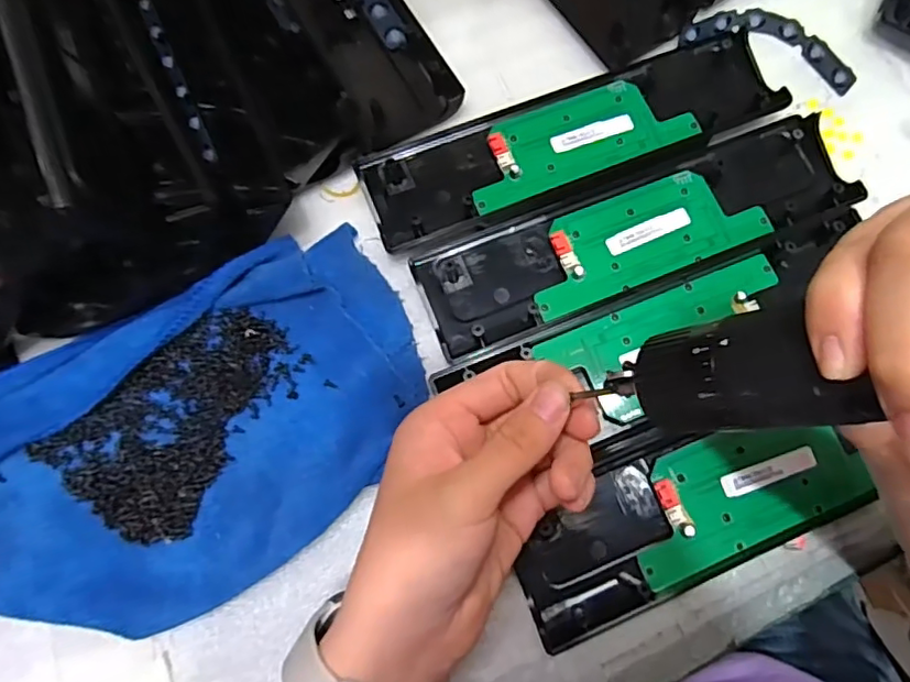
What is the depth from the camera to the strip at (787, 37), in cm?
39.1
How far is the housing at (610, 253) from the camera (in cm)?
34.0
